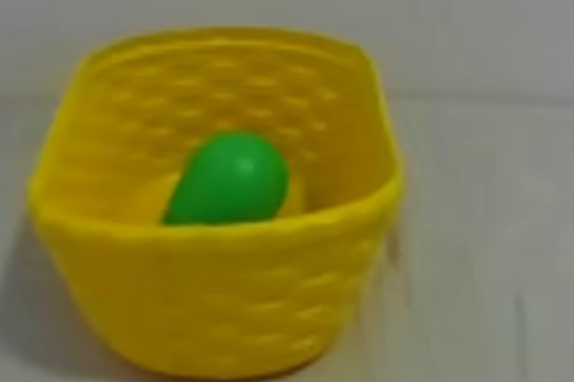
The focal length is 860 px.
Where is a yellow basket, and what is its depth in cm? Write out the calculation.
Pixel: (219, 303)
Edge pixels: (29, 204), (396, 204)
Size in pixels = 396 - 29 = 367 px
Actual size ~ 18.2 cm
Distance from the camera = focal length * actual size / size in pixels = 860 * 18.2 / 367 = 42.6 cm
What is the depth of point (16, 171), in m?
0.64
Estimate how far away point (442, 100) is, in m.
0.71
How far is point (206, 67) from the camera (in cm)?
56.1
